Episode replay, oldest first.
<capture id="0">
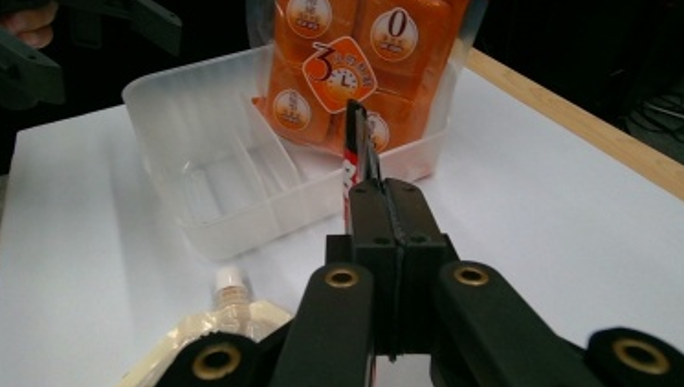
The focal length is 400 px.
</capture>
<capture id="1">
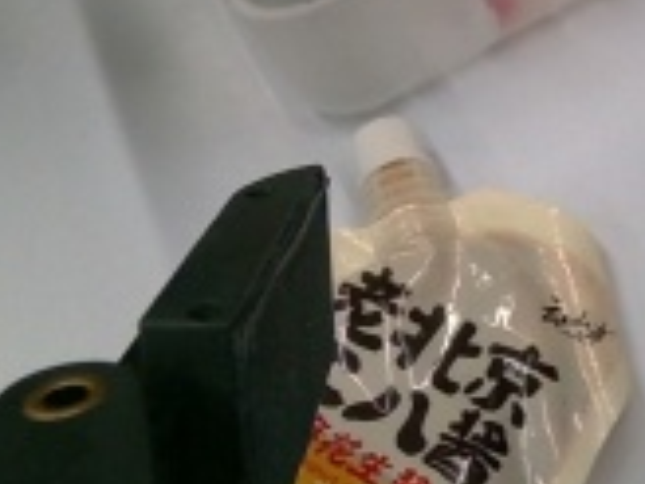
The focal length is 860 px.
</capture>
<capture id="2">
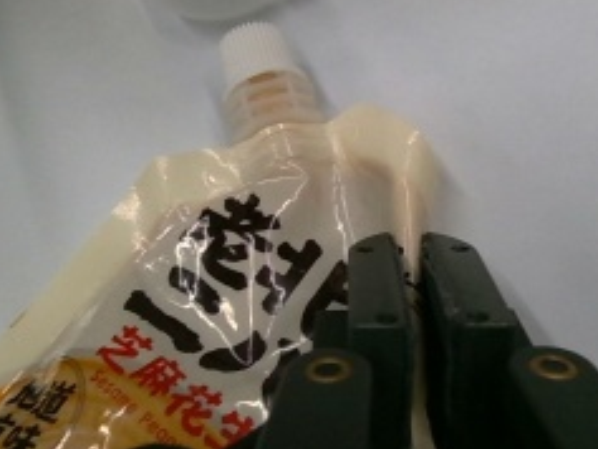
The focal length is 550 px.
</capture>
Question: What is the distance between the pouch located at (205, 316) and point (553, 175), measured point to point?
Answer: Roughly 8.1 centimeters.

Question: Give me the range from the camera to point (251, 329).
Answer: 10.8 centimeters.

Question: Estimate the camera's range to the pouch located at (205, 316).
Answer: It's roughly 11.2 centimeters from the lens.

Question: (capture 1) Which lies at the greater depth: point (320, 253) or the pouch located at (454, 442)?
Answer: Probably the pouch located at (454, 442).

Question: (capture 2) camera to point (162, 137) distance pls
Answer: It's about 14.8 centimeters away.

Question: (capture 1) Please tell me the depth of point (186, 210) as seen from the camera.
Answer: Approximately 25.7 centimeters.

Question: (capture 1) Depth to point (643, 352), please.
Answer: It's 18.3 centimeters away.

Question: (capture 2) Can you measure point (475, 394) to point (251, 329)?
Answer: About 5.1 centimeters apart.

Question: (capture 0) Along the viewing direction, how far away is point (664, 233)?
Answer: Its depth is about 29.7 centimeters.

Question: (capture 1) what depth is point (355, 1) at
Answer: Somewhere near 21.3 centimeters.

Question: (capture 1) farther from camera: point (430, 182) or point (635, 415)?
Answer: Looks like point (430, 182).

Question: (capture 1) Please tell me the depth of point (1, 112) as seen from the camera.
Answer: About 31.4 centimeters.

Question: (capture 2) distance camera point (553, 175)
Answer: 11.6 centimeters, roughly.

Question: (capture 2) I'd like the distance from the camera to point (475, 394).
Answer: 6.9 centimeters or so.

